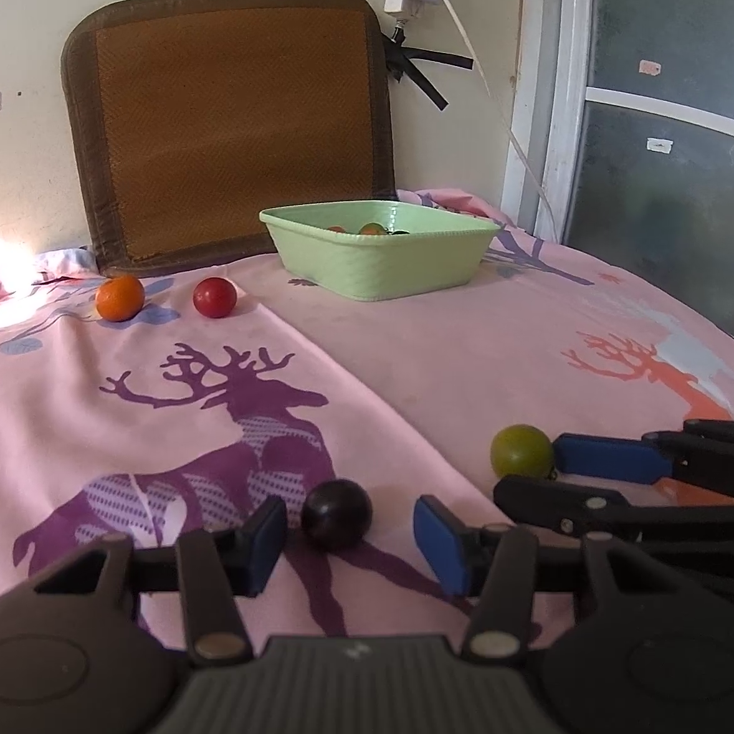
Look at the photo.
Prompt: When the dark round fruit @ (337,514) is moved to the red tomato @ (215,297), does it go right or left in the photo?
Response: left

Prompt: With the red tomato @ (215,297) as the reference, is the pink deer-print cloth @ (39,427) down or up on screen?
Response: down

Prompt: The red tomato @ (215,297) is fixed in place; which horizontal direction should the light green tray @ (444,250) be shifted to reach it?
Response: left

